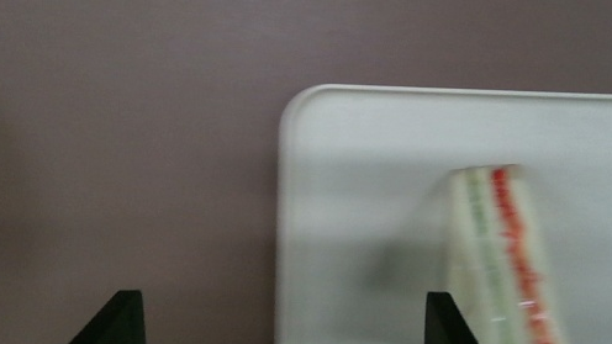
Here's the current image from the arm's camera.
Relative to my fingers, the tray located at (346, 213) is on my right.
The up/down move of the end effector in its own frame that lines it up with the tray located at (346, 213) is 0.031 metres down.
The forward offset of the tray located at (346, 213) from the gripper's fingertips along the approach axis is 0.190 metres.
